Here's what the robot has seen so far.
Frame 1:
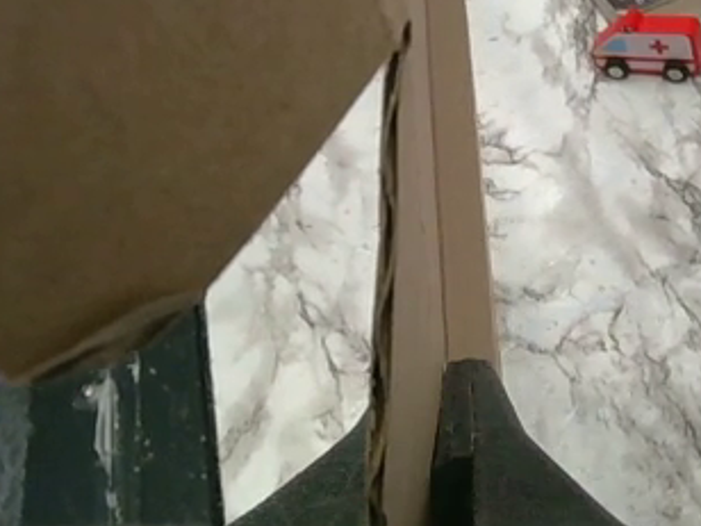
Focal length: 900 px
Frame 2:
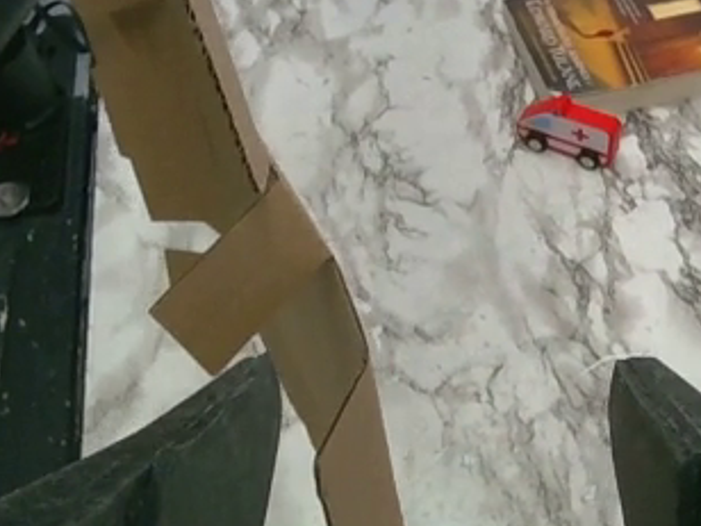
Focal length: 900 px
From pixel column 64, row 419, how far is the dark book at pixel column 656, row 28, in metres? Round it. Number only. 0.48
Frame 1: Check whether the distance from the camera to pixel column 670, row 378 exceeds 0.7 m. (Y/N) N
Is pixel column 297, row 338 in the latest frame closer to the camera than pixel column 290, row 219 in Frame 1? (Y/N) Y
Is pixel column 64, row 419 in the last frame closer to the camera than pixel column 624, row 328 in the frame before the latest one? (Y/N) N
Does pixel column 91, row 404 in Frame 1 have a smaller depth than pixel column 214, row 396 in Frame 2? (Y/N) N
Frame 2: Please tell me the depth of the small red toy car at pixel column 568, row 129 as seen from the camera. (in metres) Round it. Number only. 0.58
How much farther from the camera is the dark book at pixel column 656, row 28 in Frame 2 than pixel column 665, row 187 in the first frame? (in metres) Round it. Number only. 0.14
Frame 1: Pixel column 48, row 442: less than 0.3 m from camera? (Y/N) N
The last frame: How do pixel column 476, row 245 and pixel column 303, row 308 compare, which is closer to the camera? pixel column 303, row 308
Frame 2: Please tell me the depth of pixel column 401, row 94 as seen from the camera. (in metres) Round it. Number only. 0.66
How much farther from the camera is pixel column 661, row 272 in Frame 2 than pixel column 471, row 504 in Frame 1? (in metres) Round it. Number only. 0.46
